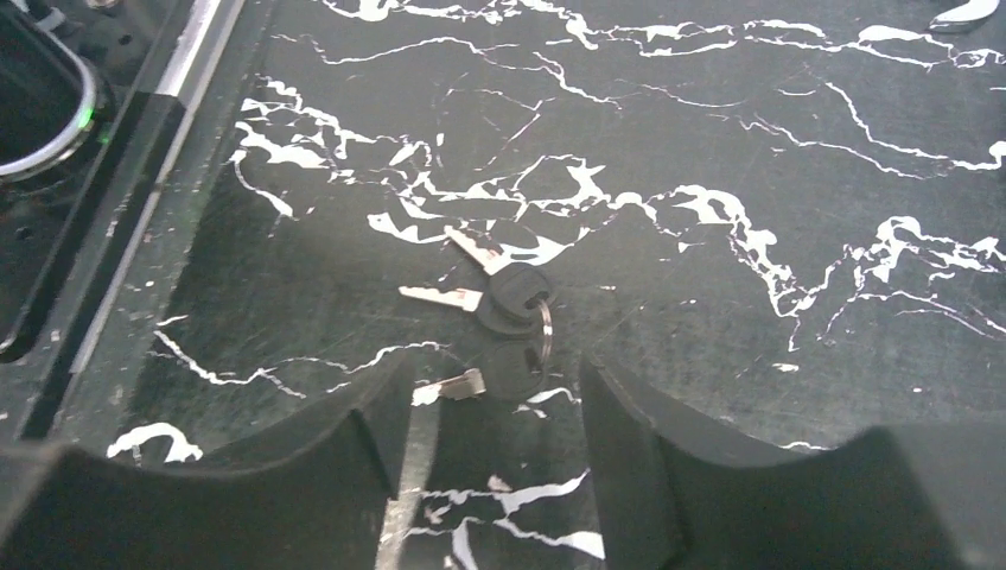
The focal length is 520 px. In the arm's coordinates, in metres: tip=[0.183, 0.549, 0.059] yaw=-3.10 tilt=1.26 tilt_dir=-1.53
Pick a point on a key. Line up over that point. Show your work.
Key: pixel (466, 299)
Where the gripper would land: (481, 377)
Offset right in the picture ≈ -0.006 m
Offset up in the picture ≈ 0.028 m
Picture right, in the arm's axes = (cos(yaw), sin(yaw)) = (cos(-3.10), sin(-3.10)) = (-0.999, -0.042)
Picture up, in the arm's axes = (-sin(yaw), cos(yaw)) = (0.042, -0.999)
Move = offset right * picture right + offset up * picture up = -0.006 * (-0.999, -0.042) + 0.028 * (0.042, -0.999) = (0.007, -0.028) m
Goal = tip + move = (0.183, 0.549) + (0.007, -0.028) = (0.190, 0.521) m
Length of the move = sqrt(0.007^2 + (-0.028)^2) = 0.029 m
Lined up to begin with (within 0.02 m)? 0.029 >= 0.02, so no
